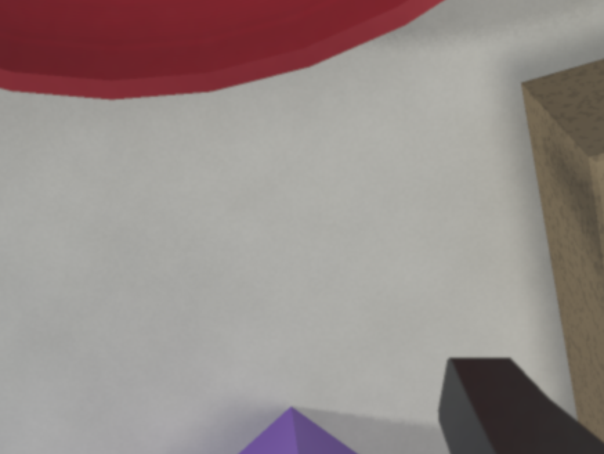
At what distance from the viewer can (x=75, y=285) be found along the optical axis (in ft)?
0.69

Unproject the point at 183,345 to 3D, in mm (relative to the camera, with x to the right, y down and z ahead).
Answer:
(-27, 26, 220)

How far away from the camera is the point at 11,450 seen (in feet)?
0.75

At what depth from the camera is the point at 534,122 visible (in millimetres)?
197

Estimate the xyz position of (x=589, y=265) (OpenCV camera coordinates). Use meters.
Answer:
(0.052, 0.007, 0.185)

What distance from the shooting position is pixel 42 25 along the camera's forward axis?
0.15 metres

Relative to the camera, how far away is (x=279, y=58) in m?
0.14

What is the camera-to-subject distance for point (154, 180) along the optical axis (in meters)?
0.20

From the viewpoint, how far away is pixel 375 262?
0.21 metres

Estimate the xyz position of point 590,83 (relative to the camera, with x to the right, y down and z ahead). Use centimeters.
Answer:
(5.3, -2.6, 19.0)

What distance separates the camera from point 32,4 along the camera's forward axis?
0.497 ft

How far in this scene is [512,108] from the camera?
0.20 m
